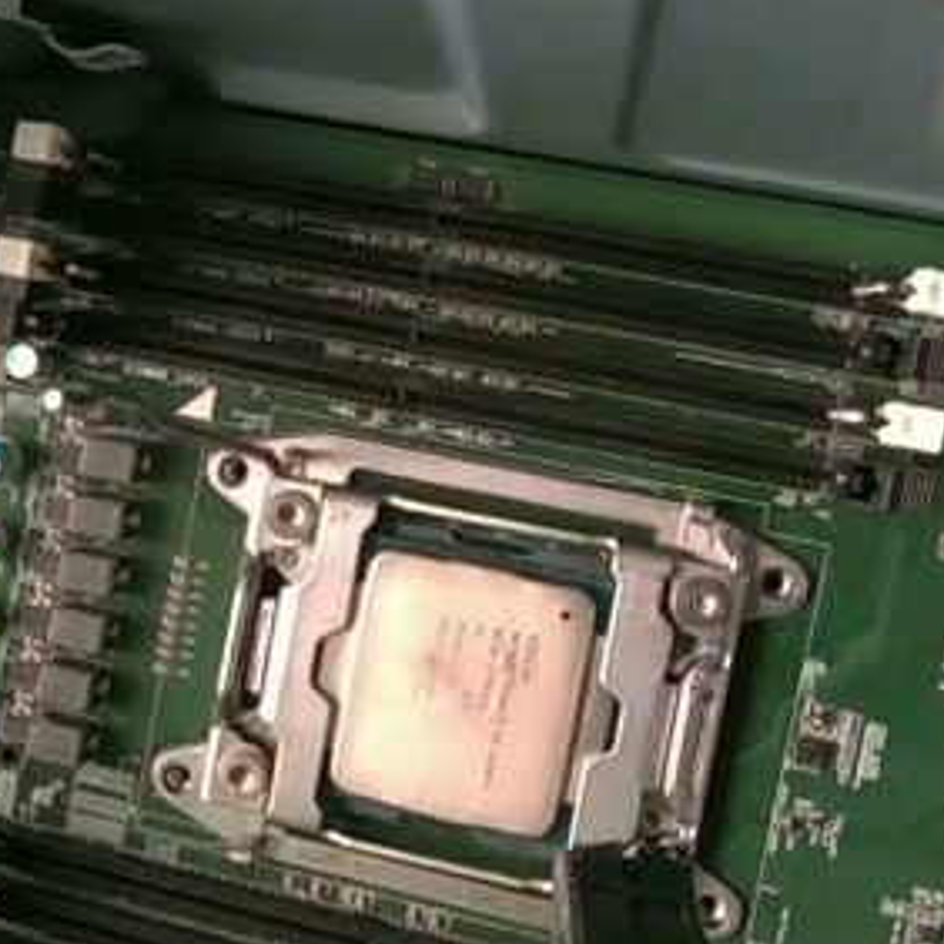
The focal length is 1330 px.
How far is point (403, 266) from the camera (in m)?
0.229
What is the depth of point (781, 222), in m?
0.217
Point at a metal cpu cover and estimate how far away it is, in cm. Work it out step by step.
Pixel: (443, 687)
Edges: (229, 630), (717, 717)
Size in pixels = √((717 - 229)² + (717 - 630)²) = 496 px
Real size ≈ 8.2 cm
Distance = focal length × real size / size in pixels = 1330 × 8.2 / 496 = 22.0 cm
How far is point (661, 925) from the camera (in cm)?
12.5
